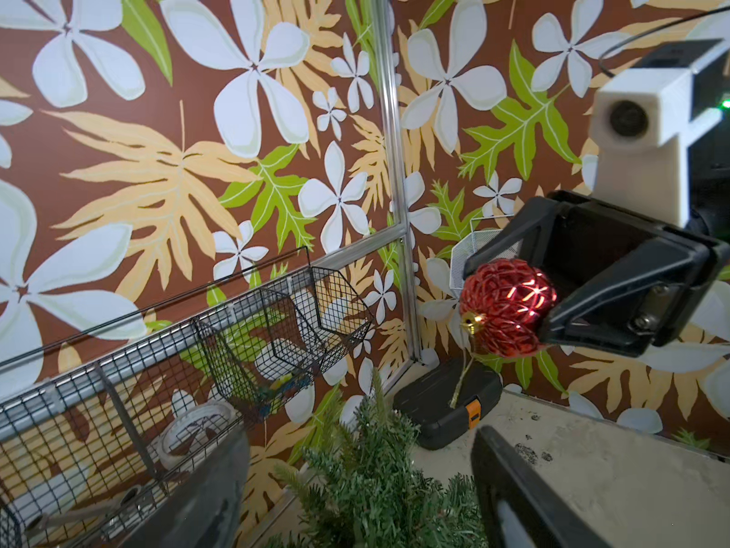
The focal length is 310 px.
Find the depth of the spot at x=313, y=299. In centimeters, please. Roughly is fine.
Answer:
Estimated at 63 cm.
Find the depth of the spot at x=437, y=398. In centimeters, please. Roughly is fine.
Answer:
Estimated at 69 cm.
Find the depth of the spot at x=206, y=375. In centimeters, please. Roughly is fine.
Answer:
Estimated at 49 cm.
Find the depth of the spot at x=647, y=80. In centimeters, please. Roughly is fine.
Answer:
Estimated at 14 cm.
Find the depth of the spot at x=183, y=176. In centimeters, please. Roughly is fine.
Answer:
Estimated at 43 cm.
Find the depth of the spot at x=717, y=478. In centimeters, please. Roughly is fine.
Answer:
Estimated at 53 cm.
